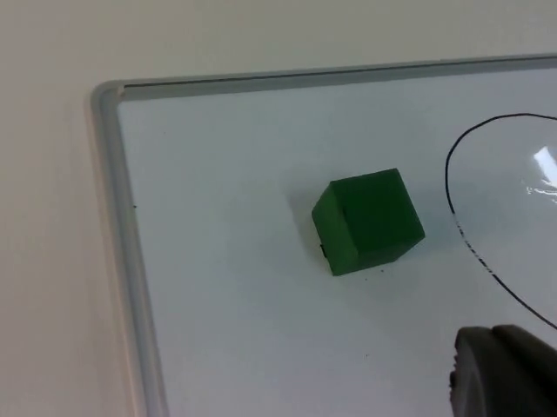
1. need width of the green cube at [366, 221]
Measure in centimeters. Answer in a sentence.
Edge to edge, the green cube at [366, 221] spans 6.6cm.
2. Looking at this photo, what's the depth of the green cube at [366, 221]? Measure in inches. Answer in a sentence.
In this image, the depth of the green cube at [366, 221] is roughly 12.8in.
